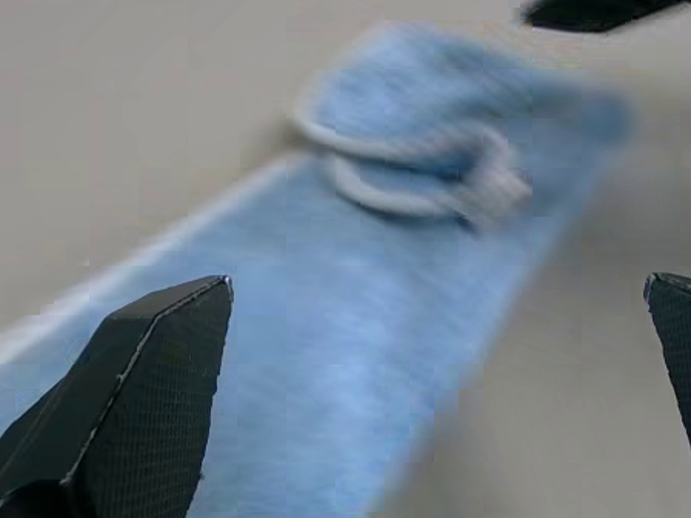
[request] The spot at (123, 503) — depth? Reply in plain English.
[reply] Depth: 2.6 inches.
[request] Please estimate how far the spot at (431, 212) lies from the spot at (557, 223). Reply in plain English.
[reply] I get 2.1 inches.
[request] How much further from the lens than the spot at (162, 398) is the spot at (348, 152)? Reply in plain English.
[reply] Just about 7.4 inches.
